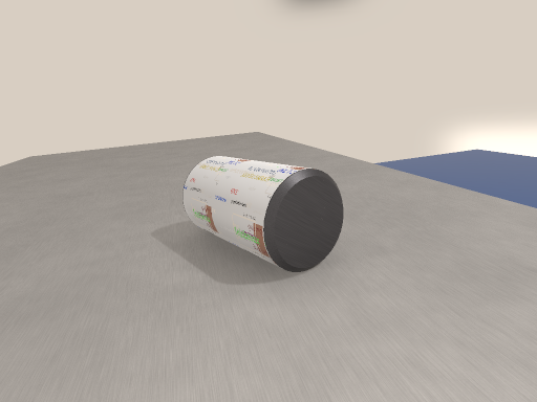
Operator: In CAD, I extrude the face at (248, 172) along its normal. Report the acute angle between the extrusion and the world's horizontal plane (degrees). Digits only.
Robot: 66
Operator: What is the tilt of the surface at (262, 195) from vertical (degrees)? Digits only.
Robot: 40
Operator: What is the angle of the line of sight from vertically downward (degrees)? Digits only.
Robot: 74
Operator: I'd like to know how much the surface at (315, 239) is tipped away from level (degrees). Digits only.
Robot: 90
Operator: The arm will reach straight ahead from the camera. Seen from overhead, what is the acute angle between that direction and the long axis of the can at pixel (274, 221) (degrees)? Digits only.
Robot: 35
